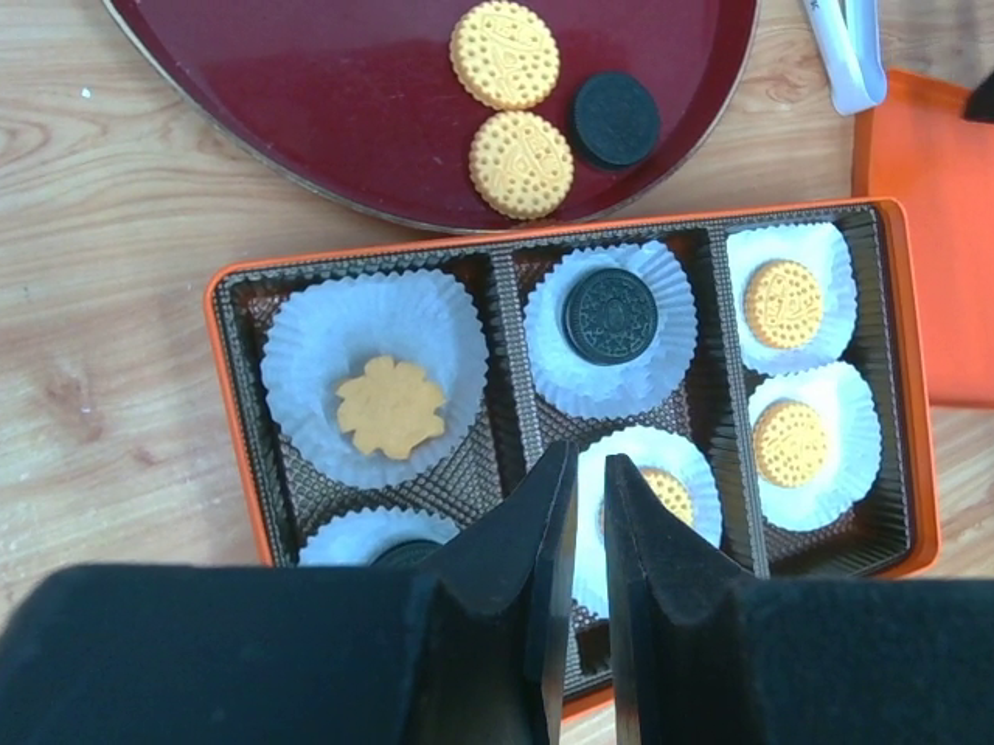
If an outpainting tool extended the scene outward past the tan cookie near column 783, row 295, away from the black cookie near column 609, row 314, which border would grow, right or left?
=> Right
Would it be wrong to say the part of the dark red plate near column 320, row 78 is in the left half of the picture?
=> No
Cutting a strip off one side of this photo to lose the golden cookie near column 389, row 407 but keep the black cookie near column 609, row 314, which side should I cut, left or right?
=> Left
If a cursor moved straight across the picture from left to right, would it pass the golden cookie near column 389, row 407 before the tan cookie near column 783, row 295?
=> Yes
